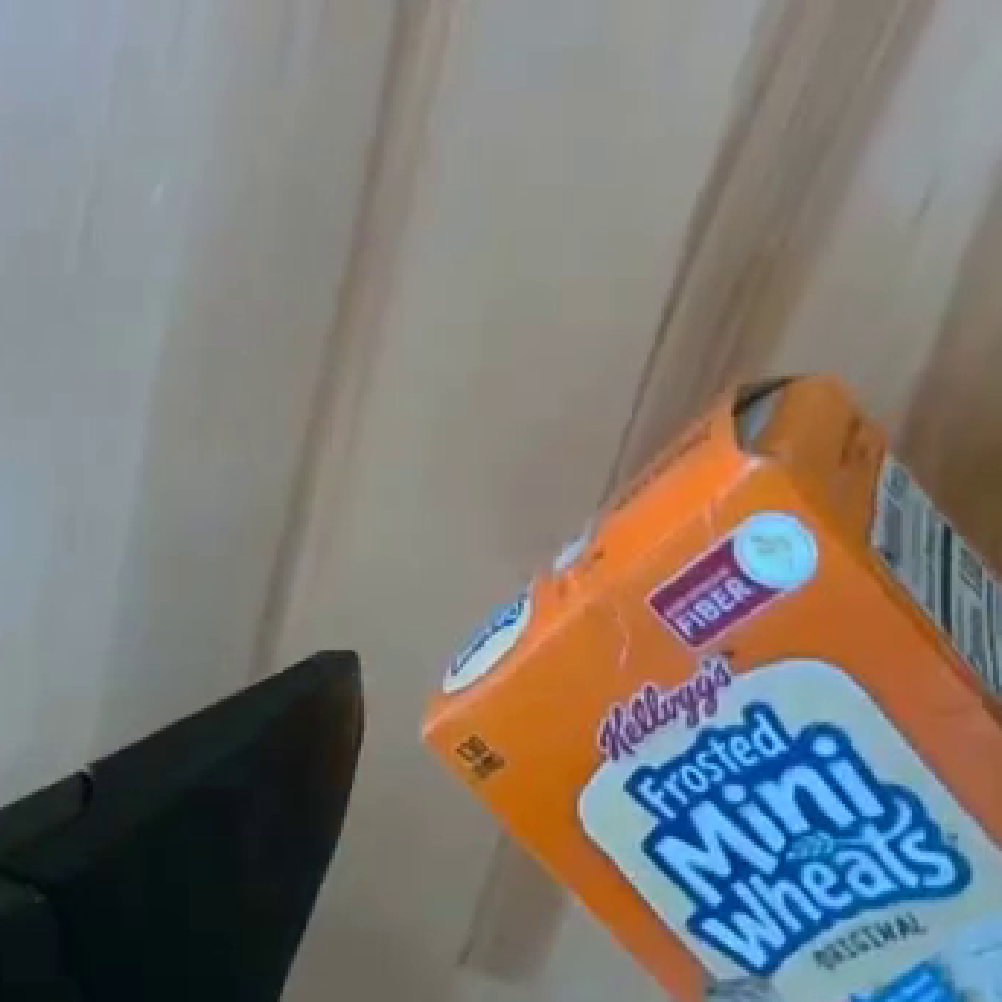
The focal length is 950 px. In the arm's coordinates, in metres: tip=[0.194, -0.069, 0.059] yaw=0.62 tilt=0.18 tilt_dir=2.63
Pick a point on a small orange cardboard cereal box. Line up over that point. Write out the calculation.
Small orange cardboard cereal box: pixel (796, 758)
Going straight down, the gripper lands at: (704, 694)
Error right in the picture ≈ 0.011 m
Error up in the picture ≈ -0.007 m
Picture right, in the arm's axes = (cos(yaw), sin(yaw)) = (cos(0.62), sin(0.62)) = (0.814, 0.581)
Picture up, in the arm's axes = (-sin(yaw), cos(yaw)) = (-0.581, 0.814)
Move = error right × picture right + error up × picture up = 0.011 × (0.814, 0.581) + (-0.007) × (-0.581, 0.814) = (0.013, 0.001) m
New position = tip + move = (0.194, -0.069) + (0.013, 0.001) = (0.207, -0.068) m
Length of the move = √(0.013² + 0.001²) = 0.013 m
Lined up to begin with (within 0.02 m)? 0.013 < 0.02, so yes
